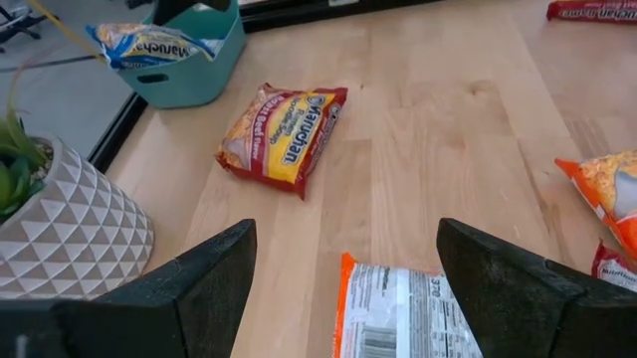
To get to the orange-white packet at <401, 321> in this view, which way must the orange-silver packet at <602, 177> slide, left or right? left
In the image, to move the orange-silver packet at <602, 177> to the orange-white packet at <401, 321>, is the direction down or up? down
